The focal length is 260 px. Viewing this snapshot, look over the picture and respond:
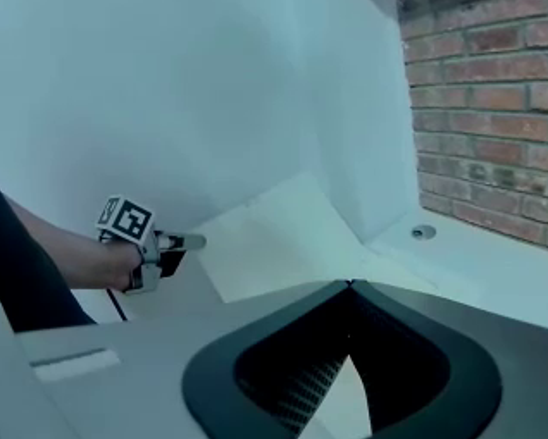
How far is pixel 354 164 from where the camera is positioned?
588 millimetres

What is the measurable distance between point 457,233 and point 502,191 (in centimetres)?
15.9

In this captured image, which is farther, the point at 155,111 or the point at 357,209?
the point at 357,209

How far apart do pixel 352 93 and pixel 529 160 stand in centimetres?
41.2

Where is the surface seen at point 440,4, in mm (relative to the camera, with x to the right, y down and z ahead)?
(324, -446, 344)

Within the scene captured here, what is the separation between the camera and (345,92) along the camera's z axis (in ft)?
1.68

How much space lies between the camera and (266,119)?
630mm

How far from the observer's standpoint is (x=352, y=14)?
439 mm

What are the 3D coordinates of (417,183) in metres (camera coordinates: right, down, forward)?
(0.404, -0.092, 0.658)

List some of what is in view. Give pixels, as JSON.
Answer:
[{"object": "folder", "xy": [266, 229]}]

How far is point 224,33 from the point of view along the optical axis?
51.8 cm

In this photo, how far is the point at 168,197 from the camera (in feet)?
2.06

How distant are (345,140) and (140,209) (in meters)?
0.44

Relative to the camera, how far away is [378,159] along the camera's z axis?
603mm

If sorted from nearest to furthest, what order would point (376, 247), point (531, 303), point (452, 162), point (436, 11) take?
point (531, 303) → point (436, 11) → point (452, 162) → point (376, 247)

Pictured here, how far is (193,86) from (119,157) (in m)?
0.22

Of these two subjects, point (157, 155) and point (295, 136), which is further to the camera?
point (295, 136)

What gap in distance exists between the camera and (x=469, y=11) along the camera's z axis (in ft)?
0.98
